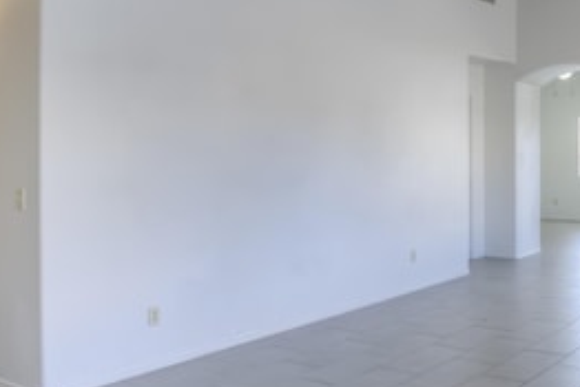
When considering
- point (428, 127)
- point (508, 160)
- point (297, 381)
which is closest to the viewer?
point (297, 381)

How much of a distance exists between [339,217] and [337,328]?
2.99ft

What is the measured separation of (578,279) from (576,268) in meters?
0.71

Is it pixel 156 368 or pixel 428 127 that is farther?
pixel 428 127

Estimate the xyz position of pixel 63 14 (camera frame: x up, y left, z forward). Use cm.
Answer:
(98, 119, 434)

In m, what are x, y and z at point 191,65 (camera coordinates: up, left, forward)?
(0.83, 0.59, 4.94)

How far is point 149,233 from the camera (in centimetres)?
477

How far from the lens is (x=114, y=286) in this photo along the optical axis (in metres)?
4.62

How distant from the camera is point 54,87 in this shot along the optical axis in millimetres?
4321

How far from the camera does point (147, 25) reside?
185 inches

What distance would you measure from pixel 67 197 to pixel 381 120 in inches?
115

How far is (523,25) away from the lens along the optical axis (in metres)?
8.27

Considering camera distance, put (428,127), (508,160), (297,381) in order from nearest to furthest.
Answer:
(297,381), (428,127), (508,160)

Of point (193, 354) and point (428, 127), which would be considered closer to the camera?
point (193, 354)

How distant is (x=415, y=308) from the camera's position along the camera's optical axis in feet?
20.4

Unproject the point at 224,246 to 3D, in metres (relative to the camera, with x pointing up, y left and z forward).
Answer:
(-0.35, 0.40, 5.20)

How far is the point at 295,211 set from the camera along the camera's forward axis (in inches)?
224

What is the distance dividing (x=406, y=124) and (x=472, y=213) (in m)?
2.72

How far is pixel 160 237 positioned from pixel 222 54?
4.21ft

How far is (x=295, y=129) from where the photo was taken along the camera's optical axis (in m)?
5.65

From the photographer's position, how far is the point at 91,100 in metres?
4.47

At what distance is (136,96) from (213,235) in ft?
3.46

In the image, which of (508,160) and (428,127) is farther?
(508,160)
